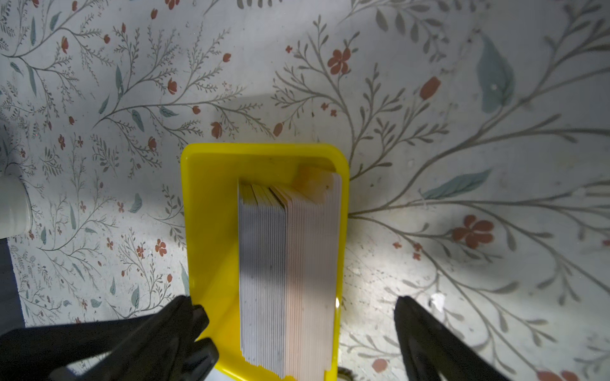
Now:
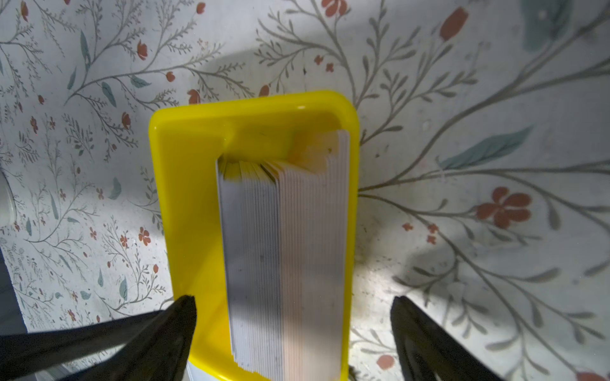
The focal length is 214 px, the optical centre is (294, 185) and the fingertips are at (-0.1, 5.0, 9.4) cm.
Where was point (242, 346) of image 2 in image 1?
[250, 342]
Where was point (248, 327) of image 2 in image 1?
[256, 326]
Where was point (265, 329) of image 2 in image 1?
[270, 328]
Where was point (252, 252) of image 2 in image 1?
[263, 262]
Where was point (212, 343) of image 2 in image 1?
[219, 342]
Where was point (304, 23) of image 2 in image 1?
[313, 77]
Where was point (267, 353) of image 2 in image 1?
[271, 348]
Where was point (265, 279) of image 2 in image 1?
[272, 286]
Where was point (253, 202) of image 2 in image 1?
[266, 222]
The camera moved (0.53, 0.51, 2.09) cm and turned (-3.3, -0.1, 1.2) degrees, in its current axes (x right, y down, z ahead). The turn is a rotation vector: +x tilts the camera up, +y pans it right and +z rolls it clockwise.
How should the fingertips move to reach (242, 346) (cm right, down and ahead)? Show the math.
Same point in image 1: (250, 342)
Lens distortion: small
Without the rotation = (250, 342) rotated by (3.3, 0.1, -1.2) degrees = (255, 325)
Parallax in y = 325 - 346 = -21 px
Pixels from centre = 325 - 185 = 140 px
Depth = (focal length * move down - pixels from centre * move ahead) / parallax = (214 * 0.51 - 140 * 2.09) / (-21) = (109.14 - 292.6) / (-21) = -183.46 / (-21) = 8.7 cm
Right of the camera: about -2.1 cm
Down from the camera: about 6.2 cm
From the fingertips = (right, down, depth) - fingertips = (-2.1, 6.2, 8.7) - (-0.1, 5.0, 9.4) = (-2.0, 1.2, -0.7) cm
Between the fingers? maybe
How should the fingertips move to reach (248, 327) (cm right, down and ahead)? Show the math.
Same point in image 1: (256, 326)
Lens distortion: small
Without the rotation = (256, 326) rotated by (3.3, 0.1, -1.2) degrees = (260, 310)
Parallax in y = 310 - 327 = -17 px
Pixels from centre = 310 - 185 = 125 px
Depth = (focal length * move down - pixels from centre * move ahead) / parallax = (214 * 0.51 - 125 * 2.09) / (-17) = (109.14 - 261.25) / (-17) = -152.11 / (-17) = 8.9 cm
Right of the camera: about -1.9 cm
Down from the camera: about 5.6 cm
From the fingertips = (right, down, depth) - fingertips = (-1.9, 5.6, 8.9) - (-0.1, 5.0, 9.4) = (-1.8, 0.6, -0.5) cm
Between the fingers? yes
